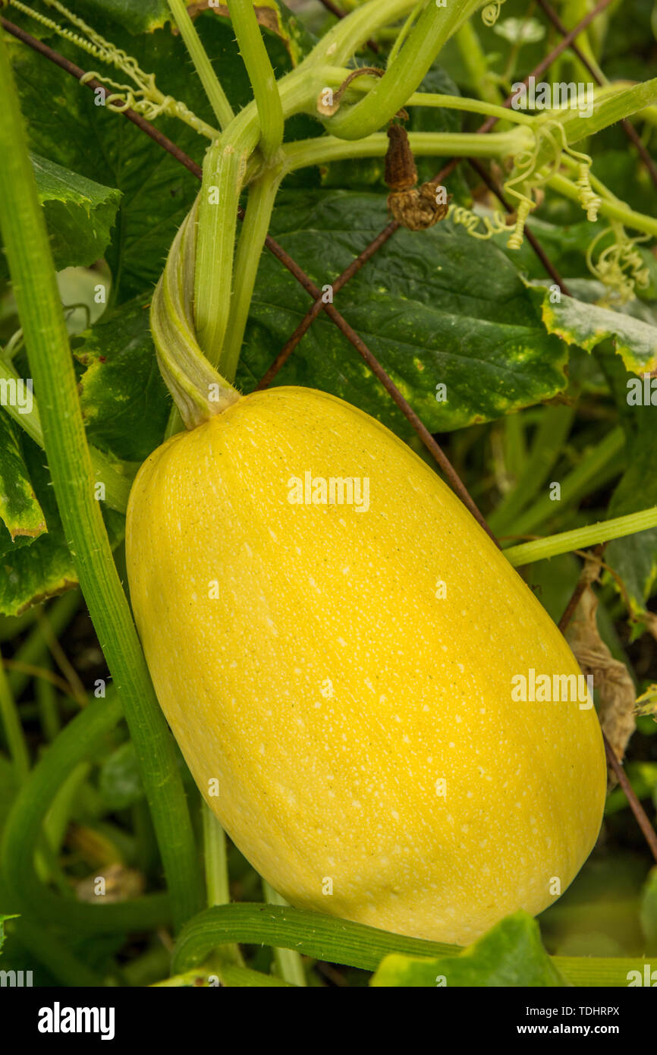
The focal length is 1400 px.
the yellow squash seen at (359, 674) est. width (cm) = 13.4
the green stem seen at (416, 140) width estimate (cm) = 0.9
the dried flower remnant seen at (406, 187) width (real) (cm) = 1.9
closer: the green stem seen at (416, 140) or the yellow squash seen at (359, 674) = yellow squash
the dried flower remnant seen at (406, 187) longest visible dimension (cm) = 4.2
